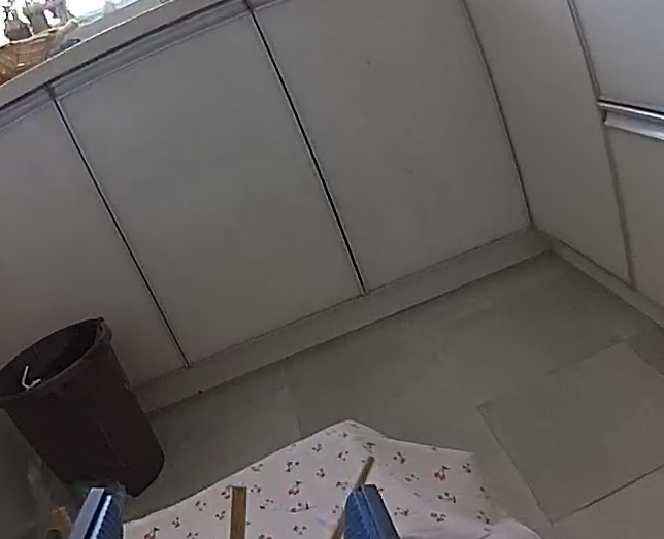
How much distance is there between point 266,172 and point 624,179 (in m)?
0.658

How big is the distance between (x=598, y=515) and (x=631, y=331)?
16.78 inches

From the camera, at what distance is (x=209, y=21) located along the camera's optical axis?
1.109 m

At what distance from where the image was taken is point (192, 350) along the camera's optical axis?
51.81 inches

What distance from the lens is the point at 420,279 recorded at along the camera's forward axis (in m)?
1.367

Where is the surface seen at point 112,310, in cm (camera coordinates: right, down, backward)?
(-44.7, 8.0, -124.9)

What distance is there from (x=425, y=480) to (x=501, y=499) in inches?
12.05

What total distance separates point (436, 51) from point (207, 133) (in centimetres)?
47.8

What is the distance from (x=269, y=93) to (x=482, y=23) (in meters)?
0.439

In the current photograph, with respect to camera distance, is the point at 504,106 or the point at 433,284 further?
the point at 433,284

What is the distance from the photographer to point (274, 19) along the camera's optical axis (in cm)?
112.9

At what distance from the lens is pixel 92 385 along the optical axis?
1.020m

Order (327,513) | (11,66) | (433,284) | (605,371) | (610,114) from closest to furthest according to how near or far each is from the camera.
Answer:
(327,513) → (610,114) → (605,371) → (11,66) → (433,284)

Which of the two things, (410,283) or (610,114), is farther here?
(410,283)

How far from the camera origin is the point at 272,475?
60.6 cm

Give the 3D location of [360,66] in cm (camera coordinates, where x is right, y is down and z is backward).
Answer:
(6.2, -39.2, -118.7)

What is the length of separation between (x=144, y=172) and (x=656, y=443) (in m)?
0.997

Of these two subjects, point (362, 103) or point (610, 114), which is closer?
point (610, 114)

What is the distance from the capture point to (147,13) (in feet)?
3.513

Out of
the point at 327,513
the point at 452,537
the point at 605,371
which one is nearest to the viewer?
the point at 452,537

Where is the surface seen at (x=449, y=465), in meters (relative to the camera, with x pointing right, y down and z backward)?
(0.118, 0.188, -0.597)

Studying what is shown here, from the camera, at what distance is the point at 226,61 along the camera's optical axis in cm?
113.9

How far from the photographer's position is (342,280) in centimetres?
133.1
